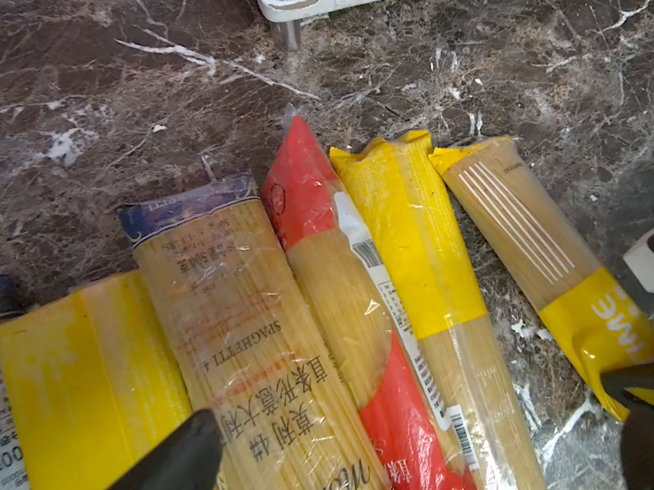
Operator: Is pixel (75,107) set back farther from the camera than pixel (372,345)? Reply YES or NO.
Robot: YES.
Operator: Tell me whether the red pack @ (299,184) is closer to the camera than pixel (1,53). Reply YES or NO.
Robot: YES.
Operator: Compute the depth of pixel (79,149) in camera coordinates. Answer in centimetres. Just the number.
Robot: 35.3
Operator: Along the viewing direction, how far away is pixel (250,206) (centimetres)? Just the number.
Robot: 29.4
Operator: How far does pixel (88,298) lie from the point of view of this shot (centimetres)? Just the number.
Robot: 29.9
Operator: Where along the depth axis is pixel (173,198), counting from the camera (centimetres)? Just the number.
Robot: 28.9
Operator: Straight-line distance, pixel (79,149) to the red pack @ (299,184) (centimetres)? Just the number.
Robot: 18.3
